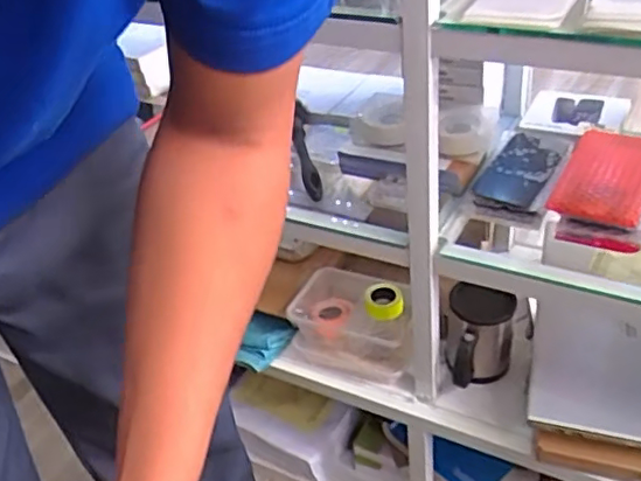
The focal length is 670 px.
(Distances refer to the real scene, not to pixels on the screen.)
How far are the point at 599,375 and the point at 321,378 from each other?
368mm

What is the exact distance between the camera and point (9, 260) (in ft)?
1.611

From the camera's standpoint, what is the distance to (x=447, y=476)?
3.214ft

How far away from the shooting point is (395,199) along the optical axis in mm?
795

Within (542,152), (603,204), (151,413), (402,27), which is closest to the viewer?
(151,413)

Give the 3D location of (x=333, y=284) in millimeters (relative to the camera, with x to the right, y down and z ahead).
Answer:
(20, 66, 1011)

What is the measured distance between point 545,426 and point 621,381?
12.8cm

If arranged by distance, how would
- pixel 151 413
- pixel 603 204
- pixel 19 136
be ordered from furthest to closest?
pixel 603 204, pixel 151 413, pixel 19 136

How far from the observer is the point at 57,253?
0.511m

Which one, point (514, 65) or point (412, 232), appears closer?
point (412, 232)

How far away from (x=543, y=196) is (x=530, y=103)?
0.754 feet

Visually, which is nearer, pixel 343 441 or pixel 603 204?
pixel 603 204

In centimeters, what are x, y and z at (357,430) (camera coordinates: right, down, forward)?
(6.3, 31.7, 111.0)

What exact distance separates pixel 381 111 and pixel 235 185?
0.574m

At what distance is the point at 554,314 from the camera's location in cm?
87.4

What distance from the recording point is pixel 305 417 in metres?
1.155

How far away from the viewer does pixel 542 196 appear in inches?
29.18

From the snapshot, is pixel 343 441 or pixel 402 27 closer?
pixel 402 27

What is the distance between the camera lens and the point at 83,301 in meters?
0.574

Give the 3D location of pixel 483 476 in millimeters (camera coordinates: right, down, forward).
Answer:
(241, 349, 972)

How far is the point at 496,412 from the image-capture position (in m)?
0.887

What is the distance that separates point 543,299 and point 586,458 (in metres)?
0.228

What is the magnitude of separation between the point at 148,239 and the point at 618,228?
484 millimetres
